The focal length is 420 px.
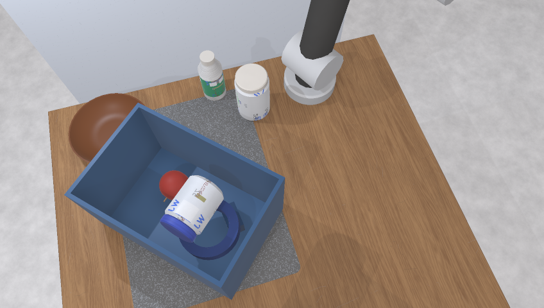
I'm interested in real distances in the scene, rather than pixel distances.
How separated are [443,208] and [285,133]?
359 mm

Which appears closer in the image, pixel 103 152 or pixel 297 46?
pixel 103 152

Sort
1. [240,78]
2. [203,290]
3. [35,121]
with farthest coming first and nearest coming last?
1. [35,121]
2. [240,78]
3. [203,290]

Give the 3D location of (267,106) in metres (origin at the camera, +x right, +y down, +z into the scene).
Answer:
(-0.009, -0.102, 0.908)

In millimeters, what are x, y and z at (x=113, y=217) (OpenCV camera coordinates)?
(-316, 126, 837)

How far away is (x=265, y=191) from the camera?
30.98 inches

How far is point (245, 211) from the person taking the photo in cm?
84.1

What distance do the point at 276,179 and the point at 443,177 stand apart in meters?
0.392

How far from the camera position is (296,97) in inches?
36.80

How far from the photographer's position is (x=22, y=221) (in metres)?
1.525

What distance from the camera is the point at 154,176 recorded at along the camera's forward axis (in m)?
0.873

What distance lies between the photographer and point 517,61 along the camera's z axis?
1.812 metres

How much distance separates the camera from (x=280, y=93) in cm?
96.4

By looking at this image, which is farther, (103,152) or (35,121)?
(35,121)

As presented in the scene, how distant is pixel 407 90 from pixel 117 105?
123.6cm

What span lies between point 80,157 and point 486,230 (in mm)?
1354

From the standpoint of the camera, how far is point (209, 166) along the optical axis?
0.836 meters

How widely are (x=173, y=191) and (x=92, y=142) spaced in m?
0.244

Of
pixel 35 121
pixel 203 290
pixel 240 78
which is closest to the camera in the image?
pixel 203 290

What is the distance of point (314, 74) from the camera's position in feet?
2.783

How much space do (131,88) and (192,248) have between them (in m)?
0.667

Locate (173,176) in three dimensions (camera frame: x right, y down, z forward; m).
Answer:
(-0.190, 0.044, 0.808)

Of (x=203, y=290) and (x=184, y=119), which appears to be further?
(x=184, y=119)
